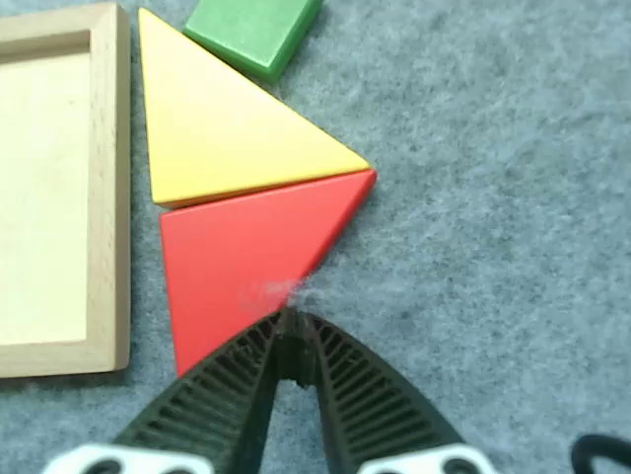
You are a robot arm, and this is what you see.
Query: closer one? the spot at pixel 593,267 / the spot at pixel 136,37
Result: Looks like the spot at pixel 593,267.
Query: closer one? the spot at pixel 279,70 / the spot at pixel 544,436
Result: Looks like the spot at pixel 544,436.
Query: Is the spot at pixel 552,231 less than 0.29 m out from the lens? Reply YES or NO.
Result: YES
